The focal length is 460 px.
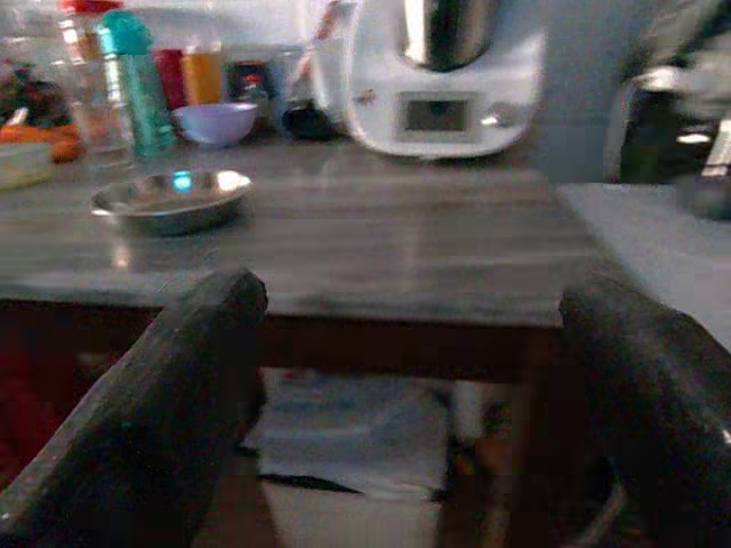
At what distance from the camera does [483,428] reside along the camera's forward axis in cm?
85.6

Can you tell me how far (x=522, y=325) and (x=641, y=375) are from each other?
0.778 feet

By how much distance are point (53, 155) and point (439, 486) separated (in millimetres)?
795

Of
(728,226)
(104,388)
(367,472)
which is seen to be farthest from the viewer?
(367,472)

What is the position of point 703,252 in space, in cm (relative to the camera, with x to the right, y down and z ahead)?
(27.9, -1.2, 37.8)

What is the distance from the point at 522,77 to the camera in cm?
63.8

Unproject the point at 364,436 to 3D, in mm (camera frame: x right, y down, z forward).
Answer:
(0, 293, 798)

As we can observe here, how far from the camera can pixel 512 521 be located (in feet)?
1.362

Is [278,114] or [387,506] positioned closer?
[387,506]

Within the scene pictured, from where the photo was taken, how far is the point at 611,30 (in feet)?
2.710

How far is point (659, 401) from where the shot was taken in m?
0.067

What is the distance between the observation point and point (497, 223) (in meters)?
0.433

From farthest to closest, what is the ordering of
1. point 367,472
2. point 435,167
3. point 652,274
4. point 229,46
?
point 229,46, point 367,472, point 435,167, point 652,274

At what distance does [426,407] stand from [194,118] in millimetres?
644

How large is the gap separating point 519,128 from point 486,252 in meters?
0.320

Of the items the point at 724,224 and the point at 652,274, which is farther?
the point at 724,224

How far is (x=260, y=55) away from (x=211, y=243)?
619 millimetres

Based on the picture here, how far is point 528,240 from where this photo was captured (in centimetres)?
39.4

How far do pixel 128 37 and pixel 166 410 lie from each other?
76.3 cm

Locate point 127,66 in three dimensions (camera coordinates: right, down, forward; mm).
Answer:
(-350, -296, 680)

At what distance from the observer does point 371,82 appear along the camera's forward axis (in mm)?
671

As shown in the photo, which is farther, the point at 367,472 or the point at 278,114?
the point at 278,114

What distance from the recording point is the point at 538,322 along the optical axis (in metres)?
0.297
